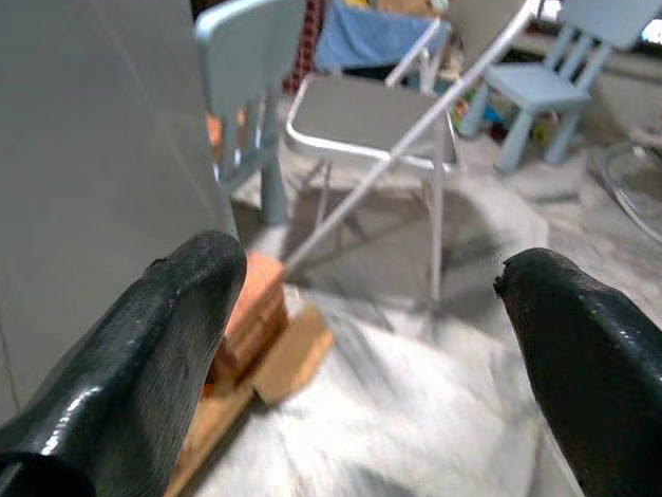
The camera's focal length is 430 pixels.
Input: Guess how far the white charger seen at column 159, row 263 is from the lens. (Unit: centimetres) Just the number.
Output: not in the image
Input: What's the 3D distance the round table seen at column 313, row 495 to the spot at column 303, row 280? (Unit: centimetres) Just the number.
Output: not found
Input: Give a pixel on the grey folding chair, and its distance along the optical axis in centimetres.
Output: column 365, row 111, 92.2 cm
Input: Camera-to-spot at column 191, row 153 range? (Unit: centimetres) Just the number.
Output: 60.3
